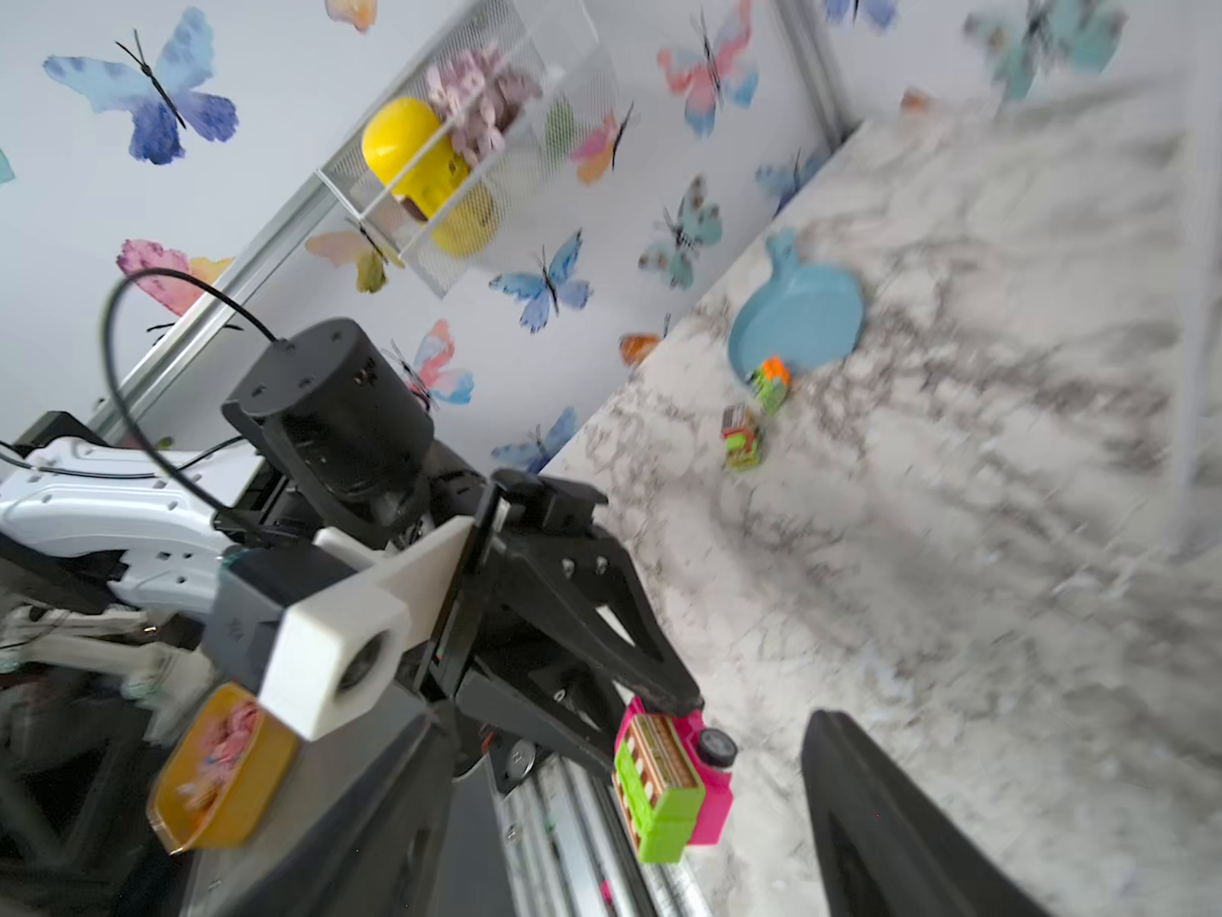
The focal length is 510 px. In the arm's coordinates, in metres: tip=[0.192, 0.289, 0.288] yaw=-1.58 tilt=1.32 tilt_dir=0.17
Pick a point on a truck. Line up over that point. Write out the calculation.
Truck: pixel (666, 783)
Spot straight below the gripper: below the image
Offset right in the image: about -0.024 m
Offset up in the image: about 0.013 m
Image right, in the arm's axes = (cos(yaw), sin(yaw)) = (cos(-1.58), sin(-1.58)) = (-0.009, -1.000)
Image up, in the arm's axes = (-sin(yaw), cos(yaw)) = (1.000, -0.009)
Move = offset right * image right + offset up * image up = -0.024 * (-0.009, -1.000) + 0.013 * (1.000, -0.009) = (0.013, 0.024) m
New position = tip + move = (0.192, 0.289) + (0.013, 0.024) = (0.205, 0.313) m
Distance to move = sqrt(0.013^2 + 0.024^2) = 0.027 m
Lined up to begin with (within 0.02 m)? 0.027 >= 0.02, so no
